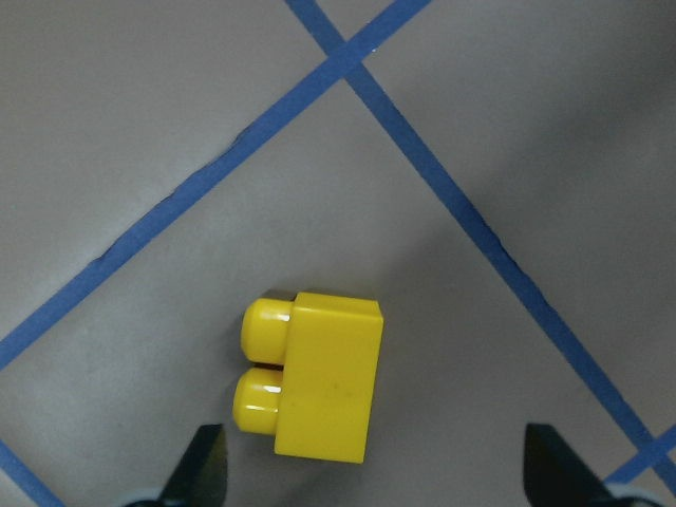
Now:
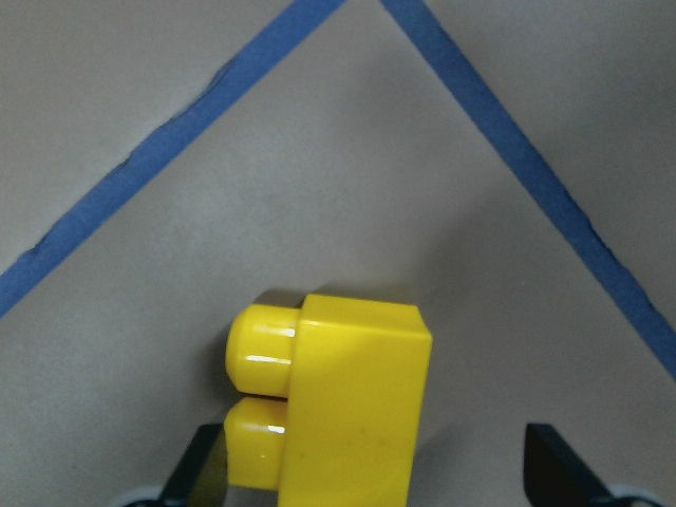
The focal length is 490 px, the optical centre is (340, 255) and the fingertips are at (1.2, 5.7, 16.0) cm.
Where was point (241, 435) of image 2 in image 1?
[249, 393]
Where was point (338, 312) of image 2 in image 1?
[320, 303]
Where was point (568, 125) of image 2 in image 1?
[483, 174]
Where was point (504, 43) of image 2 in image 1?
[438, 118]
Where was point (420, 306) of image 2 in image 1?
[380, 301]
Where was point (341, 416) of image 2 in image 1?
[320, 376]
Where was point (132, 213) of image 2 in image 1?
[174, 232]
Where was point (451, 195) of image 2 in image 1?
[402, 223]
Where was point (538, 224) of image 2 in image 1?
[463, 243]
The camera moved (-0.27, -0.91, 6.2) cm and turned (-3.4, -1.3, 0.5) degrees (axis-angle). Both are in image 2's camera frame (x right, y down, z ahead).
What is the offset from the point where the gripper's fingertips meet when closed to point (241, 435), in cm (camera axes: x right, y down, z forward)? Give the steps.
Same point in image 1: (249, 393)
Lens distortion: small
With the camera's turn undone = (249, 393) rotated by (3.4, 1.3, -0.5) degrees = (263, 362)
Parallax in y = 362 − 435 = -73 px
Pixels from centre = 362 − 255 = 107 px
Depth = (focal length × move down − pixels from centre × move ahead) / parallax = (490 × (-0.91) − 107 × 6.2) / (-73) = (-445.9 − 663.4) / (-73) = -1109.3 / (-73) = 15.2 cm
Right of the camera = (x − centre x) × depth / focal length = (241 − 340) × 15.2 / 490 = -3.1 cm
Down from the camera = (y − centre y) × depth / focal length = (435 − 255) × 15.2 / 490 = 5.6 cm
Offset = (right, down, depth) − fingertips = (-3.1, 5.6, 15.2) − (1.2, 5.7, 16.0) = (-4.3, -0.1, -0.8) cm
Is that point where the fingertips would close? maybe
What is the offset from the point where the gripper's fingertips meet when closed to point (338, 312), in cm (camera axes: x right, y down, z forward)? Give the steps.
Same point in image 1: (320, 303)
Lens distortion: small
With the camera's turn undone = (320, 303) rotated by (3.4, 1.3, -0.5) degrees = (331, 274)
Parallax in y = 274 − 312 = -38 px
Pixels from centre = 274 − 255 = 19 px
Depth = (focal length × move down − pixels from centre × move ahead) / parallax = (490 × (-0.91) − 19 × 6.2) / (-38) = (-445.9 − 117.8) / (-38) = -563.7 / (-38) = 14.8 cm
Right of the camera = (x − centre x) × depth / focal length = (338 − 340) × 14.8 / 490 = -0.1 cm
Down from the camera = (y − centre y) × depth / focal length = (312 − 255) × 14.8 / 490 = 1.7 cm
Offset = (right, down, depth) − fingertips = (-0.1, 1.7, 14.8) − (1.2, 5.7, 16.0) = (-1.3, -4.0, -1.2) cm
Is that point where the fingertips would close? no
